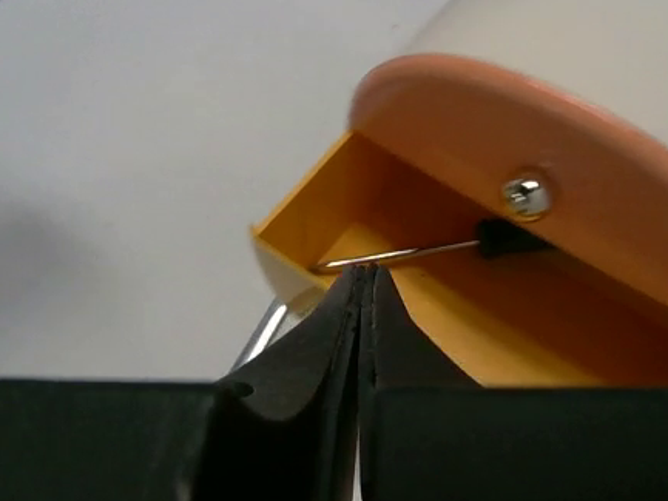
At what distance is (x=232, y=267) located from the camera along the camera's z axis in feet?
1.603

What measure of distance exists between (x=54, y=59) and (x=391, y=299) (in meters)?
0.636

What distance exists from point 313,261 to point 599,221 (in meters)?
0.169

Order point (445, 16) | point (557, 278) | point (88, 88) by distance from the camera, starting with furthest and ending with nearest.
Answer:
point (88, 88)
point (557, 278)
point (445, 16)

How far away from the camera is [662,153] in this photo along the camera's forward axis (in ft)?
0.652

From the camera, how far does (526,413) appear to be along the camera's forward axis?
33mm

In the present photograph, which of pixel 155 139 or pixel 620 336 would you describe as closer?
pixel 620 336

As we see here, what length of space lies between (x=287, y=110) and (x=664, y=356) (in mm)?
384

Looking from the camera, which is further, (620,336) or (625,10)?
(620,336)

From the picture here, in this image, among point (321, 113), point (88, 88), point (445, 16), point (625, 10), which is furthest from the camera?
point (88, 88)

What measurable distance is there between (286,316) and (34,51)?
42.5cm

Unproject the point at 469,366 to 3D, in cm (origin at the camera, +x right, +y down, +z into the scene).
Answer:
(7.3, 6.2, 32.3)

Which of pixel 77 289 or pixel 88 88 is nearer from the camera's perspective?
pixel 77 289

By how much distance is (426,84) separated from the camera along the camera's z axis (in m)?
0.251

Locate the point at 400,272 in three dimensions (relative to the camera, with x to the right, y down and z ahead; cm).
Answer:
(3.9, 1.2, 35.5)

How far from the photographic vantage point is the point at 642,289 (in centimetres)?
25.0

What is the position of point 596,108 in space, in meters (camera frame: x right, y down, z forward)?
(0.093, -0.050, 0.205)

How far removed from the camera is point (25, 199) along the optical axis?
55.2 centimetres

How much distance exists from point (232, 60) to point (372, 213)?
0.311 metres

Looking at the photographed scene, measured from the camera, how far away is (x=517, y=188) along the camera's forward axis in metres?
0.246

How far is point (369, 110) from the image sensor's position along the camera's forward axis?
0.961 ft

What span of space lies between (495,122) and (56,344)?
0.382 m

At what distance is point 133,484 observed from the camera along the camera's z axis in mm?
32
